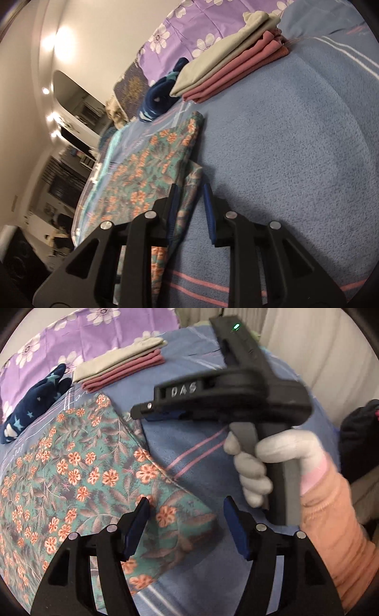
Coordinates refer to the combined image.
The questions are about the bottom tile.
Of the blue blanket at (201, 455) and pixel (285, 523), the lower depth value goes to pixel (285, 523).
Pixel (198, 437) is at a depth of 17.0 cm.
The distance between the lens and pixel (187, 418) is 16.5 cm.
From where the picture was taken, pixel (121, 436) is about 16.1 cm away.
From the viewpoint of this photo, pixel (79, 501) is 12.3 cm away.
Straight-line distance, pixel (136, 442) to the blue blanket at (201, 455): 7.4 cm.
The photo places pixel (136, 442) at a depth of 15.8 cm.
